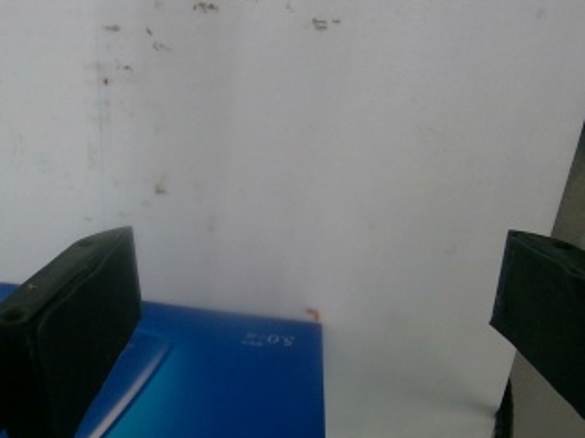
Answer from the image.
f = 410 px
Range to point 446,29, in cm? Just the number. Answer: 23.8
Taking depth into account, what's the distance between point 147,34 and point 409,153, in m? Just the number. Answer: 0.176
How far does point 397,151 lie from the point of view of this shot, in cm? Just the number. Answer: 25.8
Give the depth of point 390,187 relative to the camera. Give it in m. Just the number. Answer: 0.264
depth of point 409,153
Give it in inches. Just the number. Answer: 10.2
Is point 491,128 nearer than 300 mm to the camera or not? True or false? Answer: true
